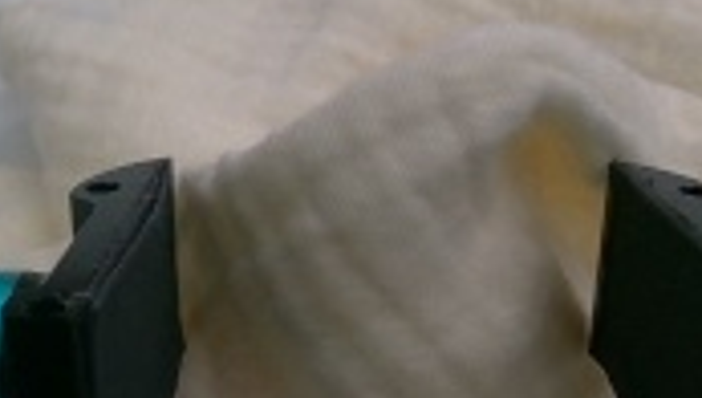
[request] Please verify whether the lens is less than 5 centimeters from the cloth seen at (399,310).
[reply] no
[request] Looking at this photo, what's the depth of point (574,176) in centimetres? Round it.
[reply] 12 centimeters
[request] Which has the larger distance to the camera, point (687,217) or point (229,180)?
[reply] point (229,180)
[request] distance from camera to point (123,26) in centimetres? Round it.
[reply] 17 centimeters
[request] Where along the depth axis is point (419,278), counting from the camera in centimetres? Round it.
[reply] 11 centimeters
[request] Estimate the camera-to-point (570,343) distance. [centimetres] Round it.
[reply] 11 centimeters
